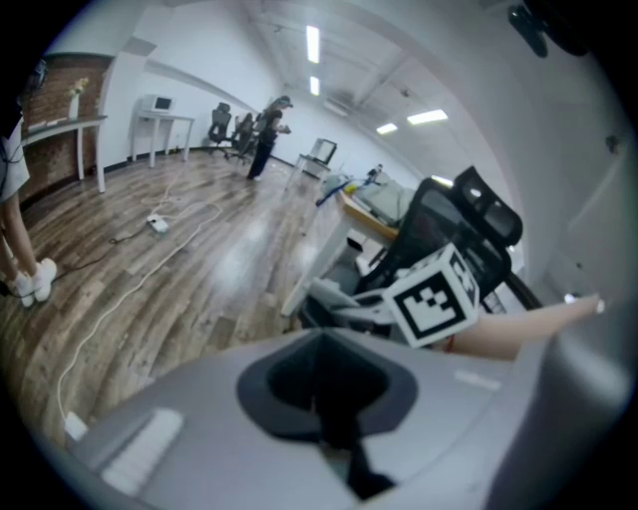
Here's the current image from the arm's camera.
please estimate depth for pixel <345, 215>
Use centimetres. Roughly 49.5 cm.
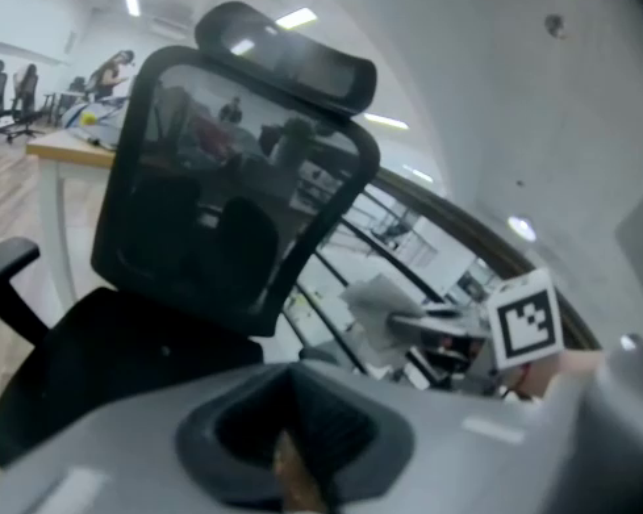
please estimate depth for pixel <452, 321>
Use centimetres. Roughly 21.5 cm.
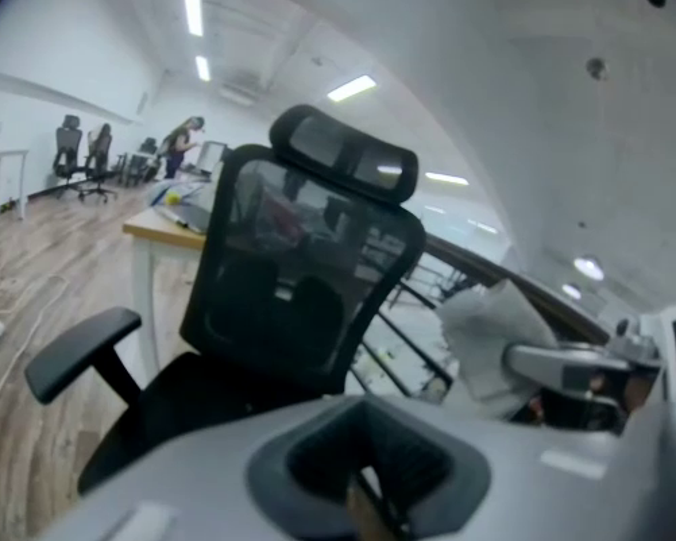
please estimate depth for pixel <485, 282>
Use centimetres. Roughly 53.1 cm.
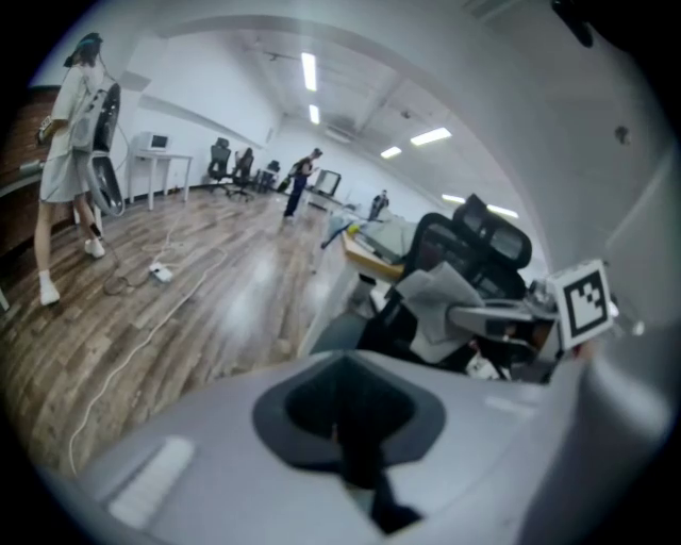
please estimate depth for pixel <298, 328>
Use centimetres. Roughly 107.8 cm.
